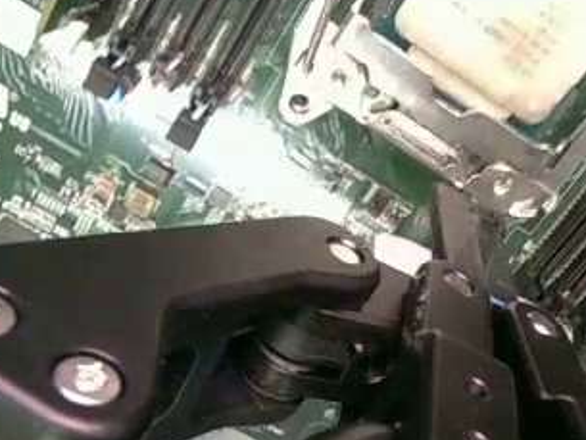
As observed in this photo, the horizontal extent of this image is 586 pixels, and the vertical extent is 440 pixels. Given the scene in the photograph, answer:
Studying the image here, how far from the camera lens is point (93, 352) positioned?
0.245ft

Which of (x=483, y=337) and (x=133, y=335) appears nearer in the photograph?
(x=133, y=335)

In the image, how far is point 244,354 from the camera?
0.11m

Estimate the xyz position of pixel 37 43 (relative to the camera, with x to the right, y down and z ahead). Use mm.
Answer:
(-60, -42, 194)

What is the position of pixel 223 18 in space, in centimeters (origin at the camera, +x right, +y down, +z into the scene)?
(-1.5, -4.6, 18.3)

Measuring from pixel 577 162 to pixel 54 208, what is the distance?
0.14 m

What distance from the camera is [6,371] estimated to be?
0.07 metres

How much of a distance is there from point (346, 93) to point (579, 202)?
0.07m

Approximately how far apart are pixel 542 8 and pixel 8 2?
0.12m

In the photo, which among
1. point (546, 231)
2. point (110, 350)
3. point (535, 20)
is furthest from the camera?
point (546, 231)

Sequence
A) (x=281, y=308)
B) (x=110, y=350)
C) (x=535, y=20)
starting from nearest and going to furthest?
(x=110, y=350) < (x=281, y=308) < (x=535, y=20)

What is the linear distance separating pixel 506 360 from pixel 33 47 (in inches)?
5.44

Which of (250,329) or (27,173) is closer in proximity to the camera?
(250,329)

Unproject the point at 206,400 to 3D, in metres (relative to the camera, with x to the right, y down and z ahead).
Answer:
(-0.011, 0.024, 0.103)

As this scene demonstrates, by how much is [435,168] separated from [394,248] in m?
0.06

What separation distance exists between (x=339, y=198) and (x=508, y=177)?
44 mm

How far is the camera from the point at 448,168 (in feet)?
0.61

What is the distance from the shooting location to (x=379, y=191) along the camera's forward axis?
7.76 inches

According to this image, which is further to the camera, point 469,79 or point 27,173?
point 27,173

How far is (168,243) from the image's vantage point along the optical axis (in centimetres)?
9.8

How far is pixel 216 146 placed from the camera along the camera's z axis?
19.8 centimetres

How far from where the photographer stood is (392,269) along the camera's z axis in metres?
0.13

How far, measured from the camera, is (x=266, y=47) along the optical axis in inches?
7.33
